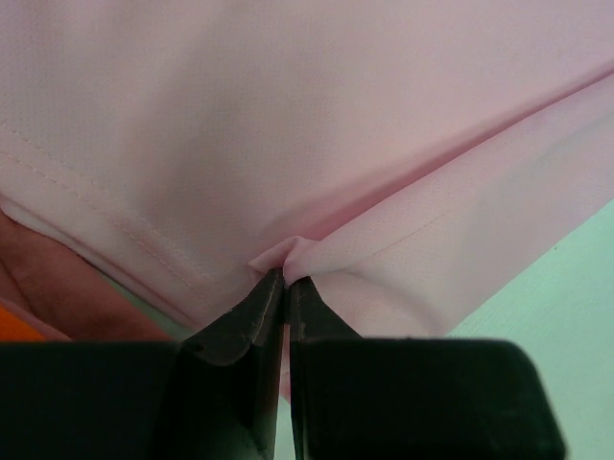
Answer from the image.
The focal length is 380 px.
Of the red shirt at [42, 287] and the surface at [259, 409], the one sitting further away is the red shirt at [42, 287].
In camera coordinates, the surface at [340, 114] has a depth of 14.5cm.
From the lens, the surface at [554, 121] is about 15.6cm away.
